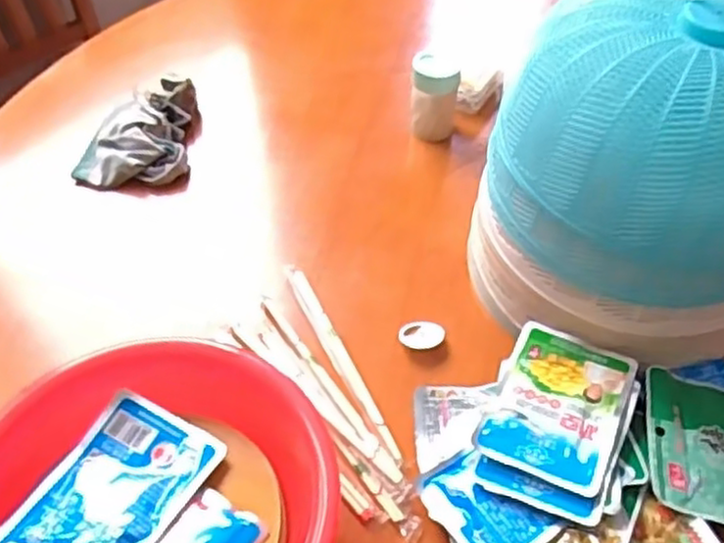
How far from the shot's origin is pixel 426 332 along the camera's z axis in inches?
23.67

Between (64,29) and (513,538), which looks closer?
(513,538)

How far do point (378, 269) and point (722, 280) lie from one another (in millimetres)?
287

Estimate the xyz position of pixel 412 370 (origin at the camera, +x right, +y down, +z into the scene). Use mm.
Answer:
(40, 78, 581)

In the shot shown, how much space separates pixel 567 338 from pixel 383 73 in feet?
1.437

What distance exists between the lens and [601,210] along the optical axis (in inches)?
18.69

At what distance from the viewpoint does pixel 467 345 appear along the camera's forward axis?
0.601 m

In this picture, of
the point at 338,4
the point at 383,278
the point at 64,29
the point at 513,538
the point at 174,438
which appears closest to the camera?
the point at 513,538

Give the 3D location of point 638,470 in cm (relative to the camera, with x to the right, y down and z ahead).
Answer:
(18.8, 13.5, 49.1)

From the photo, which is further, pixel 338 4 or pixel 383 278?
pixel 338 4

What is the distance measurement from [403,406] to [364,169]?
0.291 m

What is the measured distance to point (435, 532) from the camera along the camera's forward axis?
495 millimetres

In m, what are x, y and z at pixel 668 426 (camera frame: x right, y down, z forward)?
(0.221, 0.112, 0.520)

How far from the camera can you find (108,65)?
0.880 meters

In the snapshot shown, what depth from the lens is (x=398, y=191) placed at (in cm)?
73.9

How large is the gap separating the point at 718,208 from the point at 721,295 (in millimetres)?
81

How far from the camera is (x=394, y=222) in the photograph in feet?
2.324

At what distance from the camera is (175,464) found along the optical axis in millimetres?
501

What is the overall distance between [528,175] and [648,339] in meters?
0.151

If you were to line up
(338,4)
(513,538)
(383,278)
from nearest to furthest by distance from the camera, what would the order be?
(513,538)
(383,278)
(338,4)

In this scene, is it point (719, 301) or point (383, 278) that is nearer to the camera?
point (719, 301)

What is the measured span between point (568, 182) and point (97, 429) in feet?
1.172

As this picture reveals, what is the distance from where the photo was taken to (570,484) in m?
0.469
